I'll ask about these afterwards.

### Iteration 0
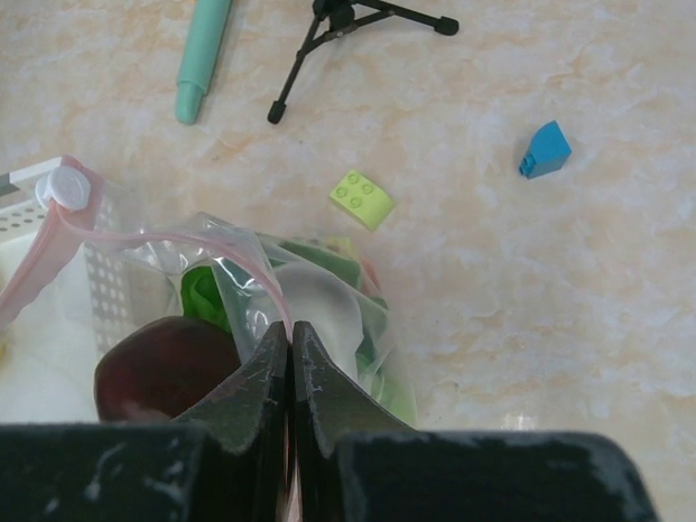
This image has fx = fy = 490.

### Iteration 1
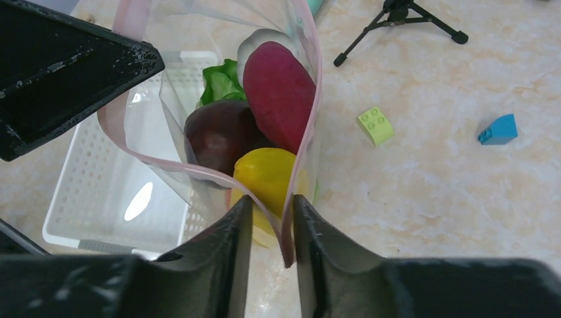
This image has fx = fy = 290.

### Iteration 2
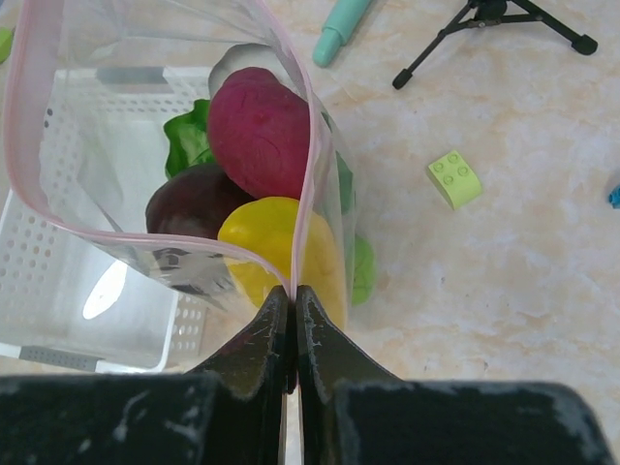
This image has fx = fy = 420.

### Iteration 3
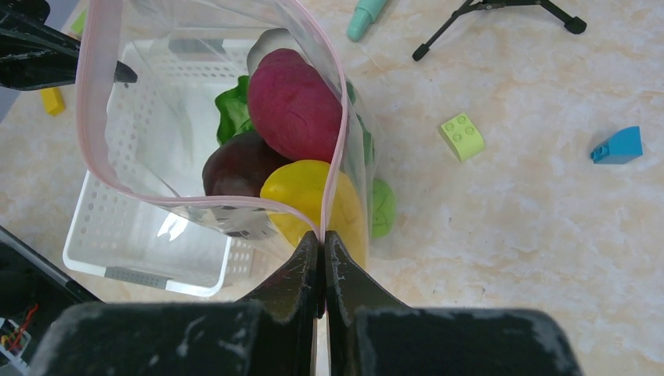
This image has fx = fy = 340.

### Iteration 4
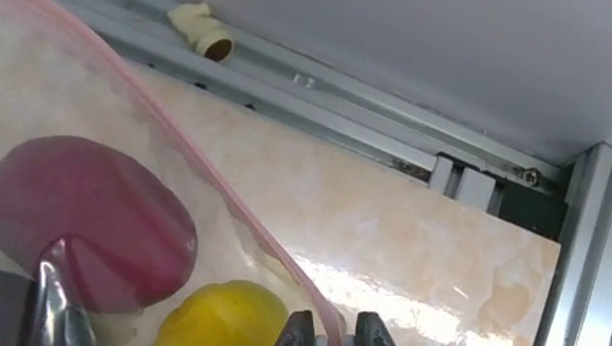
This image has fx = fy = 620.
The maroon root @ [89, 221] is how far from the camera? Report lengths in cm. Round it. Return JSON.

{"answer_cm": 22}

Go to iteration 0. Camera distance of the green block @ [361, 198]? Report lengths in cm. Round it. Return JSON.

{"answer_cm": 43}

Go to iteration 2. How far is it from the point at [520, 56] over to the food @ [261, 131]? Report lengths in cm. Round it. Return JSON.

{"answer_cm": 39}

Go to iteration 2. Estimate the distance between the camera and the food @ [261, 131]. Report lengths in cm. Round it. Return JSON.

{"answer_cm": 18}

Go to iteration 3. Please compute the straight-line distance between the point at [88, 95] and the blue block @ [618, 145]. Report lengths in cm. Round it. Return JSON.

{"answer_cm": 45}

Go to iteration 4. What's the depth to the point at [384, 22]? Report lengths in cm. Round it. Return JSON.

{"answer_cm": 35}

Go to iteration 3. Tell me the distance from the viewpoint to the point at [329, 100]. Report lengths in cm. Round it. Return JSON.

{"answer_cm": 18}

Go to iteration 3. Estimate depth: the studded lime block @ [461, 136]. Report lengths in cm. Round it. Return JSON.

{"answer_cm": 39}

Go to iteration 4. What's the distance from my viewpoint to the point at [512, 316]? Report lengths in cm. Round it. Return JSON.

{"answer_cm": 35}

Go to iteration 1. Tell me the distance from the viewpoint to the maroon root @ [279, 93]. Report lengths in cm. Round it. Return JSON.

{"answer_cm": 18}

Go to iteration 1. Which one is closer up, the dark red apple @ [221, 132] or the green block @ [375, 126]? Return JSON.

{"answer": "dark red apple"}

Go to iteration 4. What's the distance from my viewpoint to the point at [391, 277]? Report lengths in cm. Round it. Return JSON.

{"answer_cm": 34}

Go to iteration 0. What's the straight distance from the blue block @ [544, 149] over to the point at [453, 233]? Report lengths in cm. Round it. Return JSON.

{"answer_cm": 10}

